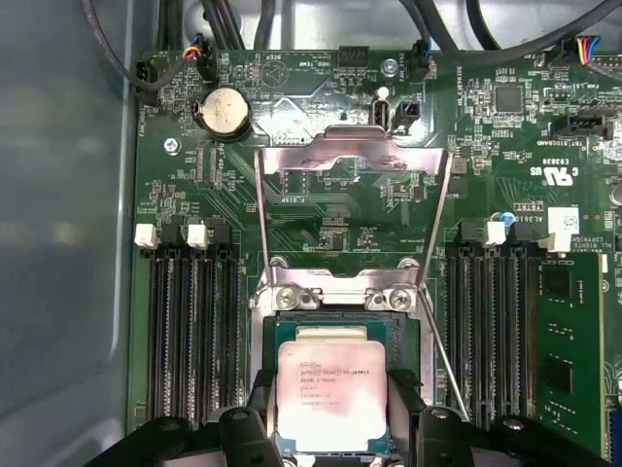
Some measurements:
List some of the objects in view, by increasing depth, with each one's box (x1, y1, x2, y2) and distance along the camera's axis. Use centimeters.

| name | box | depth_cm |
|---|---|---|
| black cable | [82, 0, 189, 90] | 13.5 |
| green motherboard | [128, 51, 622, 455] | 15.6 |
| black RAM slot | [495, 255, 512, 416] | 15.7 |
| black RAM slot | [504, 255, 523, 413] | 15.7 |
| black cable | [419, 0, 622, 68] | 15.7 |
| black RAM slot | [480, 251, 496, 429] | 15.8 |
| metal CPU socket bracket | [250, 126, 458, 405] | 15.8 |
| black RAM slot | [470, 257, 486, 427] | 15.9 |
| black RAM slot | [173, 258, 192, 418] | 16.0 |
| black RAM slot | [216, 249, 240, 407] | 16.2 |
| black RAM slot | [164, 258, 181, 415] | 16.2 |
| black RAM slot | [147, 257, 166, 420] | 16.2 |
| black cable | [466, 0, 501, 51] | 17.3 |
| black cable | [201, 0, 230, 50] | 18.1 |
| black cable | [214, 0, 245, 50] | 18.1 |
| black cable | [254, 0, 276, 50] | 18.5 |
| black cable | [156, 0, 168, 50] | 18.5 |
| black cable | [168, 0, 183, 51] | 18.7 |

